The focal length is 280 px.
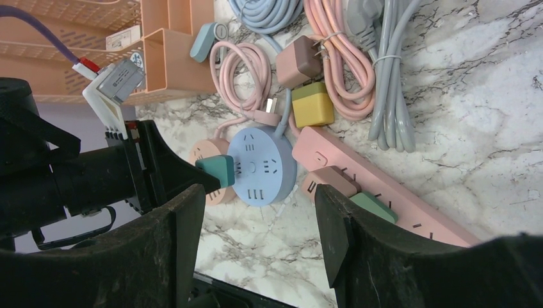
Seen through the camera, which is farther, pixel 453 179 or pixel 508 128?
pixel 453 179

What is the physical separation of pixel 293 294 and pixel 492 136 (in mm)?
307

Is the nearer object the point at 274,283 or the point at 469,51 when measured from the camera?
the point at 469,51

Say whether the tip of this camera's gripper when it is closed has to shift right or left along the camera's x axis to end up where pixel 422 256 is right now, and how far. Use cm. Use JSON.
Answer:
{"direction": "right", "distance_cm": 3.2}

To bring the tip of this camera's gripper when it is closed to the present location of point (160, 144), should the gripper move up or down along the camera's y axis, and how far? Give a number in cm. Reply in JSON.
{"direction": "up", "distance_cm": 3.0}

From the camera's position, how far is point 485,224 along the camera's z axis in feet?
0.769

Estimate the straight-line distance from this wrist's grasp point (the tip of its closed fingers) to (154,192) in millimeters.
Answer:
175

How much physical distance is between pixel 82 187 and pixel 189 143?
0.938 ft

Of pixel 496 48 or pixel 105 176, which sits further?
pixel 105 176

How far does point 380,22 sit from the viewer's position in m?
0.249

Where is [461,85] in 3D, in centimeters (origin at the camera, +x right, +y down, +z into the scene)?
(16.1, -6.1, 23.5)

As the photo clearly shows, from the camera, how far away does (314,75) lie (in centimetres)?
30.1

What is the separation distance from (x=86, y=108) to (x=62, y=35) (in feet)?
0.512

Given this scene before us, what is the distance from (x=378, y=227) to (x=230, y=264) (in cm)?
44.1

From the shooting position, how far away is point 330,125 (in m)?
0.322

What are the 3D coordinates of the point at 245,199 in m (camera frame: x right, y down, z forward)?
(-0.039, 0.061, 0.392)

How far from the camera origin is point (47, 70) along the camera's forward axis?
1.743 ft

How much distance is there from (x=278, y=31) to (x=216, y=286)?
446 millimetres

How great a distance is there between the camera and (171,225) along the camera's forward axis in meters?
0.097

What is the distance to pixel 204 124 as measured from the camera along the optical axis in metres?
0.487

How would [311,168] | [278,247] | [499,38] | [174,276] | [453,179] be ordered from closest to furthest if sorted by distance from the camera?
[174,276]
[499,38]
[453,179]
[311,168]
[278,247]

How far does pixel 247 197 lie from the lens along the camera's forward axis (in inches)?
15.30

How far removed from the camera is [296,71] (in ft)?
0.967

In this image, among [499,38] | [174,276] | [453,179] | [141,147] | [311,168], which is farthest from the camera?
[311,168]

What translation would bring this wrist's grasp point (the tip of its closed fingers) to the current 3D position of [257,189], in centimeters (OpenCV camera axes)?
(-1.5, 2.7, 22.5)

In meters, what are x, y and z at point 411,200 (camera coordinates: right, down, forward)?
(0.124, 0.040, 0.248)

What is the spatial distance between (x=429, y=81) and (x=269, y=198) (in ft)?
0.722
